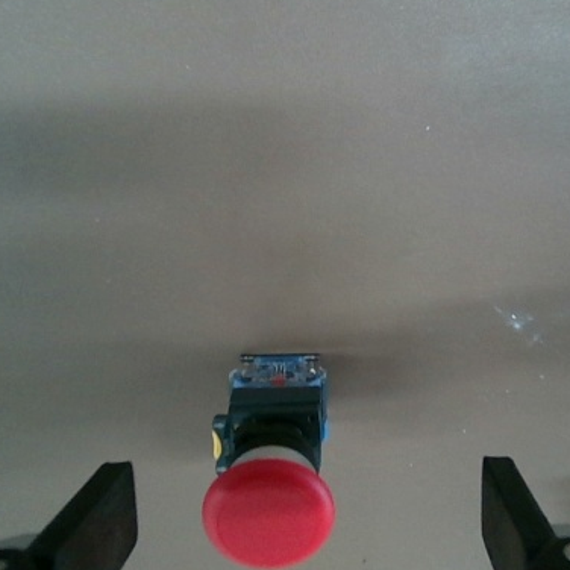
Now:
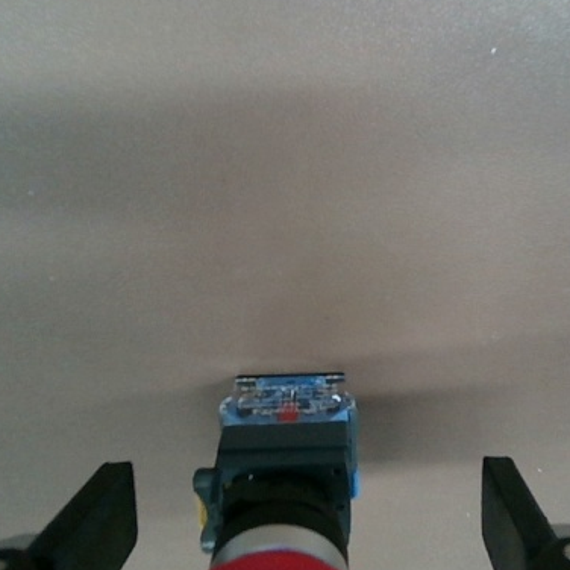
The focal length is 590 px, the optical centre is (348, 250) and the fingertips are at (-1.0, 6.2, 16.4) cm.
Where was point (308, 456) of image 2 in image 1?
[292, 407]
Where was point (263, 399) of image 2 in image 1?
[259, 371]
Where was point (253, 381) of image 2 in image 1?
[252, 358]
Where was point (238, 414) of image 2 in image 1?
[242, 380]
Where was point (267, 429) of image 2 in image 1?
[263, 391]
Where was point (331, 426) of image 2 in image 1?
[308, 389]
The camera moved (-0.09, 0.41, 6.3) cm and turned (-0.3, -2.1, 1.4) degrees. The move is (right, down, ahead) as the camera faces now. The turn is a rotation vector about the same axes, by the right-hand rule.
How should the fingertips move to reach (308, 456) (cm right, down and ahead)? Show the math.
In image 1: (292, 407)
Lens distortion: small
Without the rotation = (292, 407) rotated by (0.3, 2.1, -1.4) degrees = (318, 404)
Disparity in y = 404 - 456 = -52 px
Pixels from centre = 404 - 250 = 154 px
Depth = (focal length · move down - pixels from centre · move ahead) / disparity = (590 · 0.41 - 154 · 6.3) / (-52) = (241.9 - 970.2) / (-52) = -728.3 / (-52) = 14.0 cm
Right of the camera = (x - centre x) · depth / focal length = (308 - 348) · 14.0 / 590 = -0.9 cm
Down from the camera = (y - centre y) · depth / focal length = (456 - 250) · 14.0 / 590 = 4.9 cm
Offset = (right, down, depth) - fingertips = (-0.9, 4.9, 14.0) - (-1.0, 6.2, 16.4) = (0.1, -1.3, -2.4) cm
Between the fingers? maybe
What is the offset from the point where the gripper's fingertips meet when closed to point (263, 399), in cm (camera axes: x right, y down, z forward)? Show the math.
In image 1: (259, 371)
Lens distortion: small
Without the rotation = (259, 371) rotated by (0.3, 2.1, -1.4) degrees = (284, 369)
Disparity in y = 369 - 399 = -30 px
Pixels from centre = 369 - 250 = 119 px
Depth = (focal length · move down - pixels from centre · move ahead) / disparity = (590 · 0.41 - 119 · 6.3) / (-30) = (241.9 - 749.7) / (-30) = -507.8 / (-30) = 16.9 cm
Right of the camera = (x - centre x) · depth / focal length = (263 - 348) · 16.9 / 590 = -2.4 cm
Down from the camera = (y - centre y) · depth / focal length = (399 - 250) · 16.9 / 590 = 4.3 cm
Offset = (right, down, depth) - fingertips = (-2.4, 4.3, 16.9) - (-1.0, 6.2, 16.4) = (-1.4, -1.9, 0.5) cm
Between the fingers? no
